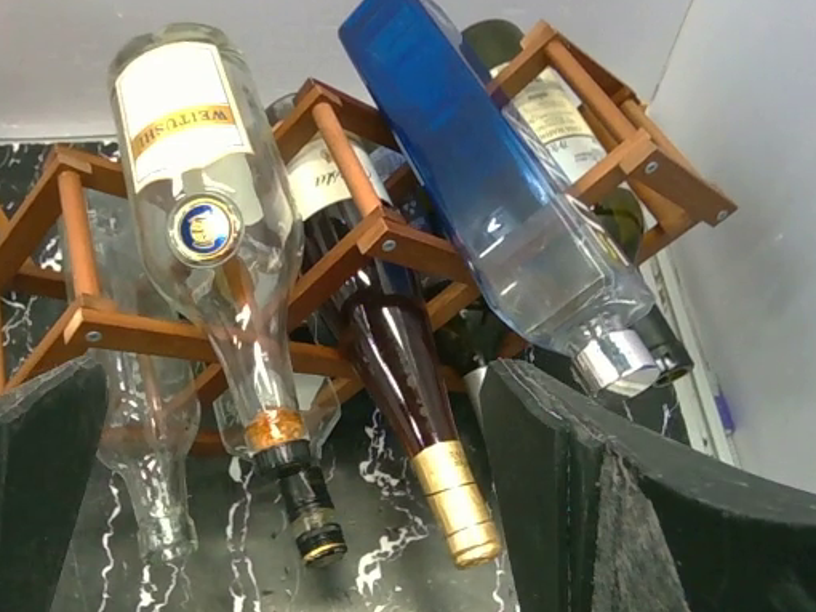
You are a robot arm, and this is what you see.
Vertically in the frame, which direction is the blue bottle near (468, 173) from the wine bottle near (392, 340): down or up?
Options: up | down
up
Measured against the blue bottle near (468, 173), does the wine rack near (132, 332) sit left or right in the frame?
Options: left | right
left
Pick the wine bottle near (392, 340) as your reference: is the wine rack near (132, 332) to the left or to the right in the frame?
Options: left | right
left
